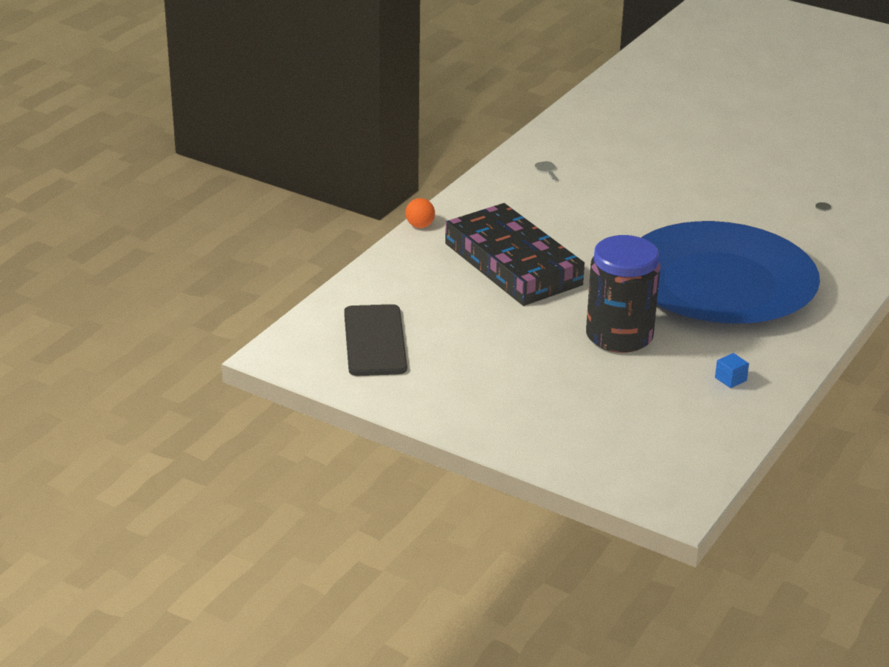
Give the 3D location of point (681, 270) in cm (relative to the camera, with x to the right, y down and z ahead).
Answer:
(30.5, -8.1, 232.3)

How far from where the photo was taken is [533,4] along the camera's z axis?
454.9 centimetres

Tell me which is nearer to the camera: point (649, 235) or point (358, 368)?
point (358, 368)

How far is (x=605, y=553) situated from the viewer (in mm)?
2798

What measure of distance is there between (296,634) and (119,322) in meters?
0.905

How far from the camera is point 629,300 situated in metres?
2.124

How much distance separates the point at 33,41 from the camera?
14.175 ft

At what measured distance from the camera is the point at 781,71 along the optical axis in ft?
9.294

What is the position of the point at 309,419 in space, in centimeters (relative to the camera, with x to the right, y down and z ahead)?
(-23.1, 14.7, 307.4)

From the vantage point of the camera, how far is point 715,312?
223.8 centimetres

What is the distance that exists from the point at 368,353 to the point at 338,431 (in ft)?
3.003

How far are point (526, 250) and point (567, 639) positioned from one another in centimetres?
65.3

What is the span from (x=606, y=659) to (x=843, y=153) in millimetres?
809

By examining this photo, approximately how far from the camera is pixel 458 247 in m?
2.349

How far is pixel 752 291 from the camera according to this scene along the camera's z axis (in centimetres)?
228.5

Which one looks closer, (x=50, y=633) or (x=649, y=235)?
(x=649, y=235)

